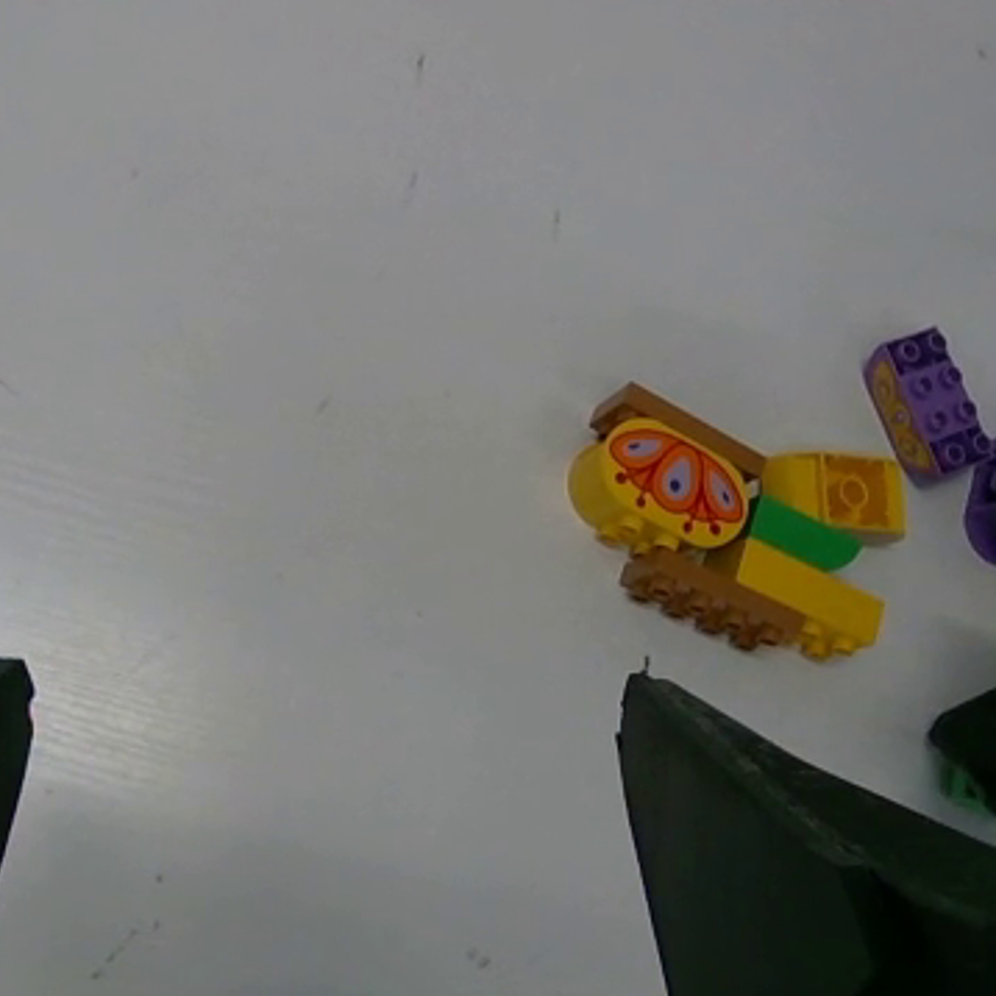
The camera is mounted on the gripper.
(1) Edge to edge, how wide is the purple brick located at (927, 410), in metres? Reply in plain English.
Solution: The span of the purple brick located at (927, 410) from edge to edge is 0.037 m.
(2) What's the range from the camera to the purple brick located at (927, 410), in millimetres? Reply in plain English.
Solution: The purple brick located at (927, 410) is at a depth of 462 mm.
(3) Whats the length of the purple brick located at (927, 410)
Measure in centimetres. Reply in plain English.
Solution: The real-world length of the purple brick located at (927, 410) comes to approximately 6.0 cm.
